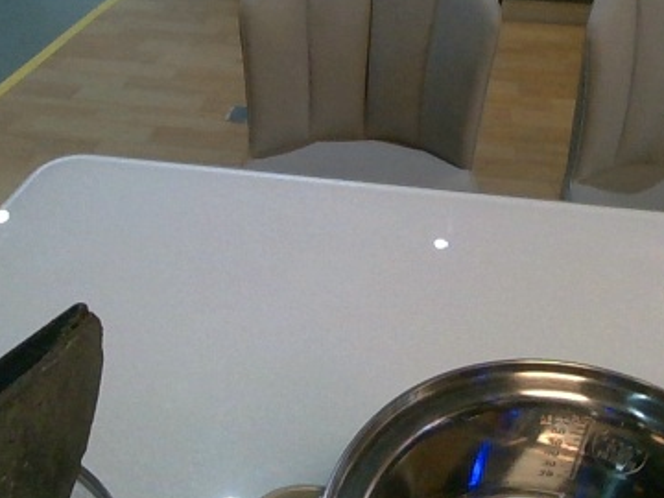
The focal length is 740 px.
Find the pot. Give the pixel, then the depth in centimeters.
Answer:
(355, 484), 35.3 centimeters

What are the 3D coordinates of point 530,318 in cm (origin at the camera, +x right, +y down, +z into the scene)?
(17.3, 6.0, 64.9)

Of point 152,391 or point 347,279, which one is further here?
point 347,279

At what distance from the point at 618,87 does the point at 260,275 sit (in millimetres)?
933

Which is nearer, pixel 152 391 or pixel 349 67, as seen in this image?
pixel 152 391

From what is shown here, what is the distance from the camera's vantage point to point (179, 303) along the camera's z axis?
656 millimetres

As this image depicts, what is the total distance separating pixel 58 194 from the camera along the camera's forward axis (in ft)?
2.61

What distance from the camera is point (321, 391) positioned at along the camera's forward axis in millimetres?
574

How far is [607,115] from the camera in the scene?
136.0 centimetres

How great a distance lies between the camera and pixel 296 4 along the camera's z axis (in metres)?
1.37

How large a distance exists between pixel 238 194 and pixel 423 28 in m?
0.74

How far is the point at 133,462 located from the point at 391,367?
20.6 centimetres

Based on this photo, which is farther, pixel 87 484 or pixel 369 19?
pixel 369 19

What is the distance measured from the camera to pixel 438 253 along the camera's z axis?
71.9cm

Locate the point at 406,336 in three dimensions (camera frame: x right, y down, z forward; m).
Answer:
(0.063, 0.073, 0.627)

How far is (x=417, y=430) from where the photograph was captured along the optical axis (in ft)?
1.24

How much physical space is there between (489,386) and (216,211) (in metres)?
0.45

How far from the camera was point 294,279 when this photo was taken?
26.97 inches
